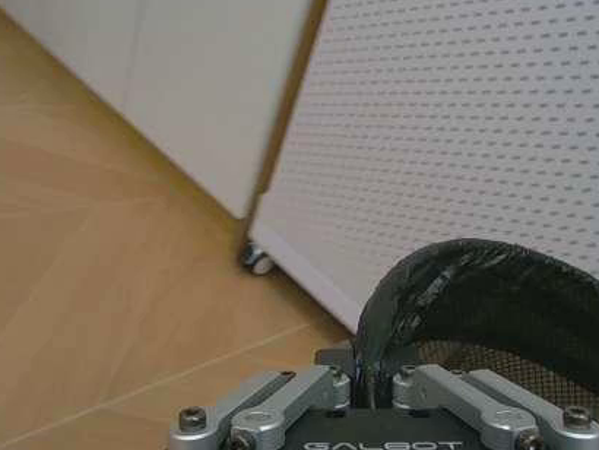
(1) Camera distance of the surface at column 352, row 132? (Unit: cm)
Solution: 79.5 cm.
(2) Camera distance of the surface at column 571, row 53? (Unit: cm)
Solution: 57.7 cm.
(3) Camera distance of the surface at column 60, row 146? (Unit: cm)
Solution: 115.7 cm.
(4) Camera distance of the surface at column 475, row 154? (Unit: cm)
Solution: 67.0 cm.
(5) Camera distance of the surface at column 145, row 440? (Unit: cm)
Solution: 65.8 cm.
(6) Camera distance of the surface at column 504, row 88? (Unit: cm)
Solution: 63.3 cm.
